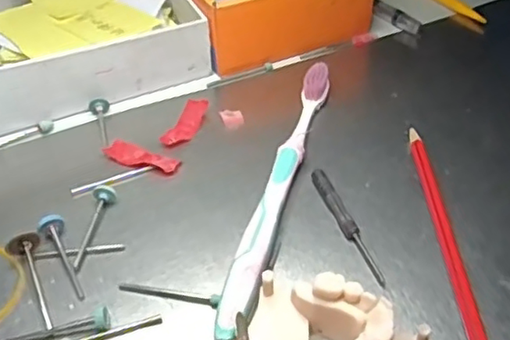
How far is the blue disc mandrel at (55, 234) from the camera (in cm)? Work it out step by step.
Edge pixels: (54, 214), (78, 300)
Actual size parallel to the image plane: about 3.9 cm
Size in pixels = sqrt((78 - 54)^2 + (300 - 214)^2) = 89 px
Focal length: about 590 px
Depth = focal length * actual size / size in pixels = 590 * 3.9 / 89 = 25.9 cm
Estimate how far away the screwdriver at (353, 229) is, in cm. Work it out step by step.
Edge pixels: (314, 169), (386, 290)
Actual size parallel to the image plane: about 6.7 cm
Size in pixels = sqrt((386 - 314)^2 + (290 - 169)^2) = 141 px
Depth = focal length * actual size / size in pixels = 590 * 6.7 / 141 = 28.0 cm
